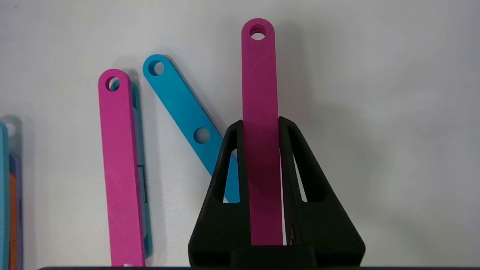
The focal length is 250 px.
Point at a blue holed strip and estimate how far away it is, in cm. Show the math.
Location: (169, 85)
Edge pixels: (174, 120), (198, 103)
Apparent span = √((198 - 174)² + (120 - 103)²) = 29 px
Real span ≈ 1.8 cm
Depth = focal length × real span / apparent span = 250 × 1.8 / 29 = 15.5 cm
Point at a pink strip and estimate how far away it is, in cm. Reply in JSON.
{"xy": [127, 251], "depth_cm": 14.5}
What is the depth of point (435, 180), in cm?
14.0
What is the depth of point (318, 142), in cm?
14.6
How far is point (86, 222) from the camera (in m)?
0.159
